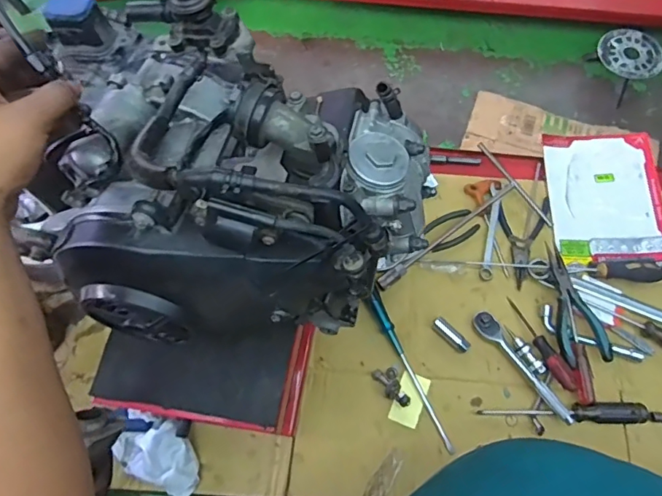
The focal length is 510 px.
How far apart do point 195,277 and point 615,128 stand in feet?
5.594

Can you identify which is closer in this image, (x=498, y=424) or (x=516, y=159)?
(x=498, y=424)

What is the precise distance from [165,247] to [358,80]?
5.174 feet

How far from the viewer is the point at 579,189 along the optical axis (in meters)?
0.875

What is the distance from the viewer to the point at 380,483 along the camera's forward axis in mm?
719

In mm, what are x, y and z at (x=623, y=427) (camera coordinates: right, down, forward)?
(423, 257, 723)

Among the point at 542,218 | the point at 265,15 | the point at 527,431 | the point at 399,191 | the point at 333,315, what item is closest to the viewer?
the point at 399,191

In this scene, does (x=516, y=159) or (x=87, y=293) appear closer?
(x=87, y=293)

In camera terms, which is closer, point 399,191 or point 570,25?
point 399,191

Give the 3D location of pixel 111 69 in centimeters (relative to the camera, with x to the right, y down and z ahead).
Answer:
(-24.7, -20.4, 59.5)

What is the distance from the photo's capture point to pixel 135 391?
0.637 meters

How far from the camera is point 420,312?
81.6 centimetres

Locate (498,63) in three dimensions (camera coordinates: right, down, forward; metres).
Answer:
(0.612, -0.676, 1.801)

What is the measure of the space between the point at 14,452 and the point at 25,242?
248 mm

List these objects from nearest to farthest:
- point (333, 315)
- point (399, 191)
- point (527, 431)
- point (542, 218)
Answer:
point (399, 191) < point (333, 315) < point (527, 431) < point (542, 218)

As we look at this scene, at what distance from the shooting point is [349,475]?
72.5 centimetres

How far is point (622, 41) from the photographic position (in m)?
1.658

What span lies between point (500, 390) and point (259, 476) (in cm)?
36.6

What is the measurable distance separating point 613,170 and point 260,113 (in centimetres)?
73.0

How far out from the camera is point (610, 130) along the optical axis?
168.0cm

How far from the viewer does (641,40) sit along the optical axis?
5.472 feet

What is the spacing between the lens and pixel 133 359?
63.6 cm

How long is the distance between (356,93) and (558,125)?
1.462 m
